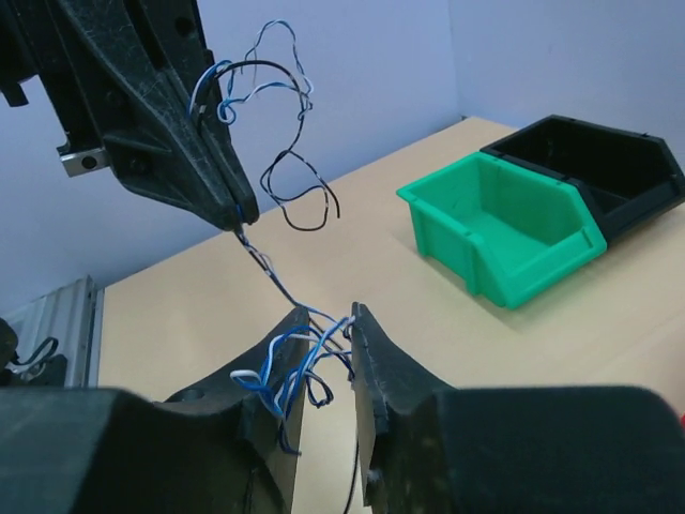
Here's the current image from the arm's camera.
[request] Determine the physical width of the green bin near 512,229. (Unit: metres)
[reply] roughly 0.152 m
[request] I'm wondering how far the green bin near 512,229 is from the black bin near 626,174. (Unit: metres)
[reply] roughly 0.137 m
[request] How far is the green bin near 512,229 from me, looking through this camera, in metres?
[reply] roughly 0.495 m
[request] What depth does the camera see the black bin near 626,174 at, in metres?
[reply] roughly 0.469 m
